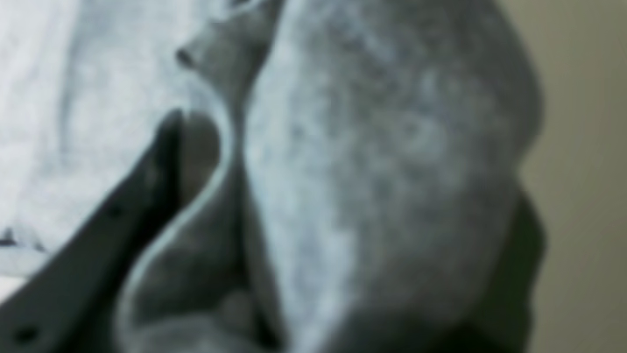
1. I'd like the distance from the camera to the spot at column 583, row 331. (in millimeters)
Maybe 114 mm.
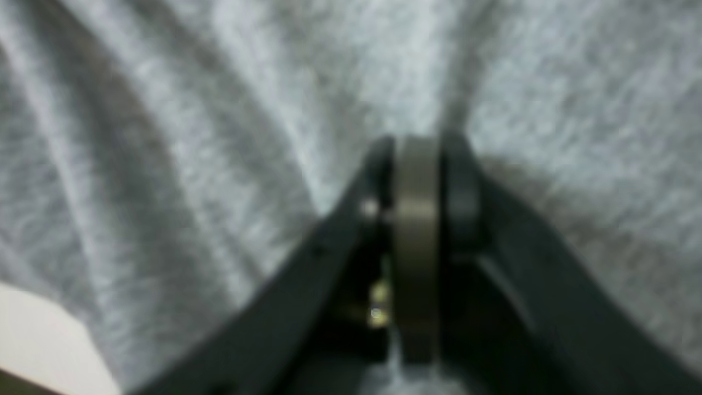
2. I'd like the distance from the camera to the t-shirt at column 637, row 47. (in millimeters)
Maybe 101 mm.
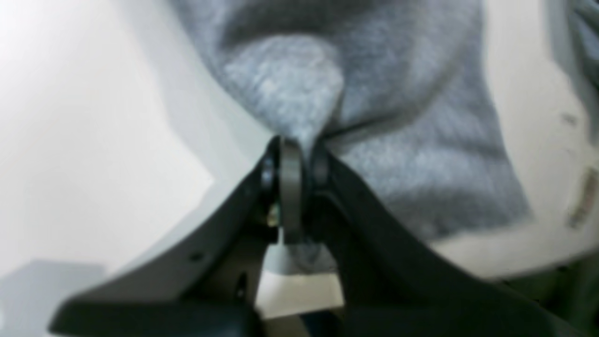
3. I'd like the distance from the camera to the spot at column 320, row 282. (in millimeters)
Maybe 162 mm.
